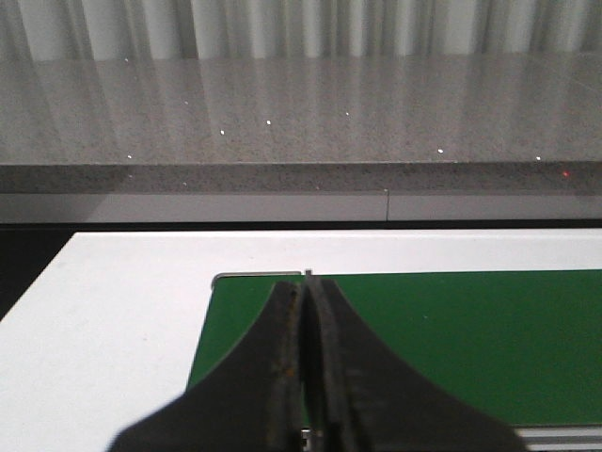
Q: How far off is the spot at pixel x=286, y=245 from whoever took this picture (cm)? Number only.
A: 57.5
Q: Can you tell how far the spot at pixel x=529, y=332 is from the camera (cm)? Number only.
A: 34.4
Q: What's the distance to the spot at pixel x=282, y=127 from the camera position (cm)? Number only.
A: 67.3
